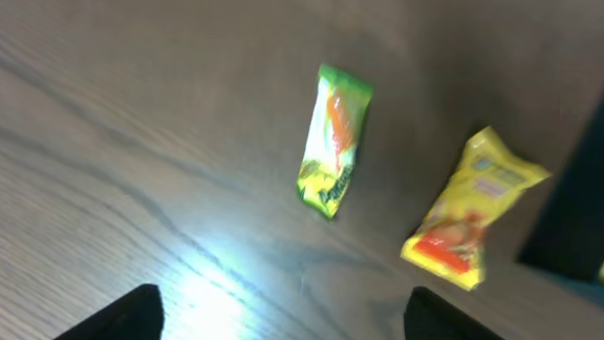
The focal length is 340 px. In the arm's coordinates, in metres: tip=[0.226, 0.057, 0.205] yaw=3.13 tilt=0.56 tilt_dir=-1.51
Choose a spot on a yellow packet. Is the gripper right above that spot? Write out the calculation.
Yellow packet: pixel (492, 177)
Where the gripper would land: (290, 243)
Gap right in the picture ≈ 0.162 m
Gap up in the picture ≈ 0.056 m
Picture right, in the arm's axes = (cos(yaw), sin(yaw)) = (cos(3.13), sin(3.13)) = (-1.000, 0.012)
Picture up, in the arm's axes = (-sin(yaw), cos(yaw)) = (-0.012, -1.000)
Move = gap right × picture right + gap up × picture up = 0.162 × (-1.000, 0.012) + 0.056 × (-0.012, -1.000) = (-0.163, -0.054) m
Target = tip + move = (0.226, 0.057) + (-0.163, -0.054) = (0.063, 0.003) m
Length of the move = √((-0.163)² + (-0.054)²) = 0.172 m
Lined up (within 0.02 m)? 0.172 ≥ 0.02, so no
